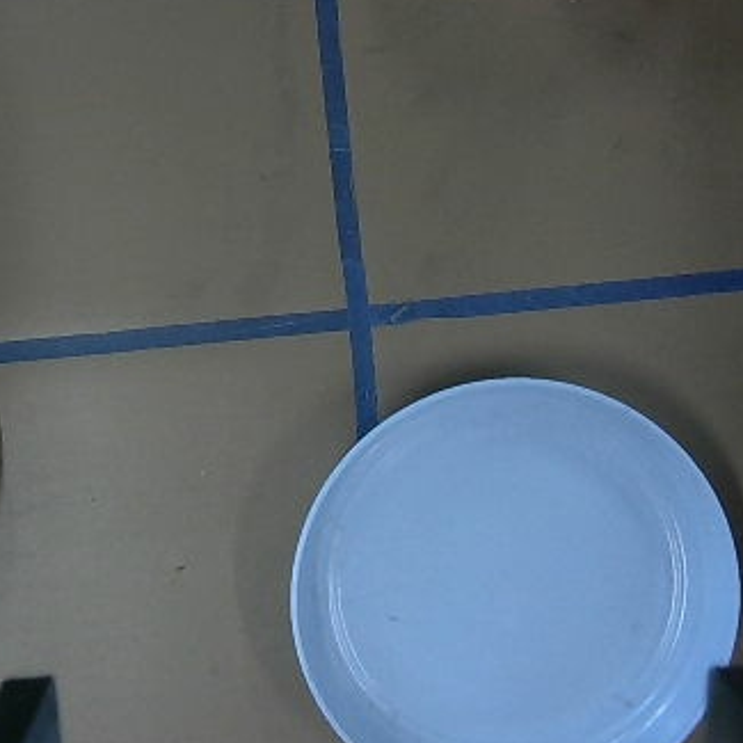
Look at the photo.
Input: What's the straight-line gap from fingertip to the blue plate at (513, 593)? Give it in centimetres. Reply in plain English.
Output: The gap is 35.1 centimeters.
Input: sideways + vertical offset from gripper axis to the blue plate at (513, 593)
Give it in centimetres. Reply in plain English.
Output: It's 8.7 centimeters right and 10.3 centimeters down.
